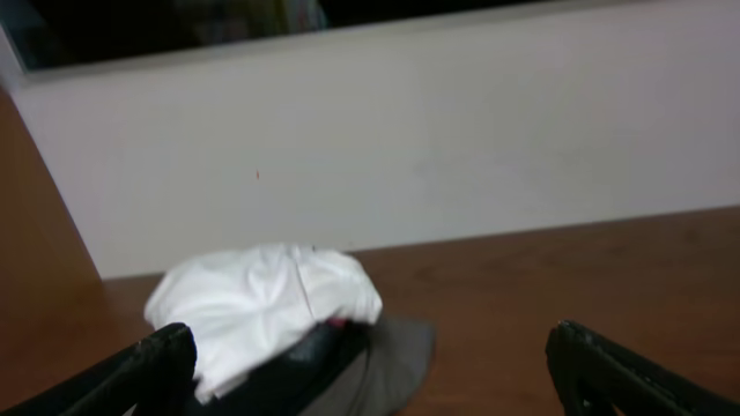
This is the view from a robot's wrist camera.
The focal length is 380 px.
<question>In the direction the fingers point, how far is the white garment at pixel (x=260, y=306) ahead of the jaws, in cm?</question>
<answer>19.6 cm.</answer>
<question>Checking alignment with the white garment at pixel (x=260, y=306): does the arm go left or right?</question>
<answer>Left.</answer>
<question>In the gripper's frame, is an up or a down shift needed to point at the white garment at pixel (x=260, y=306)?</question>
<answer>Down.</answer>
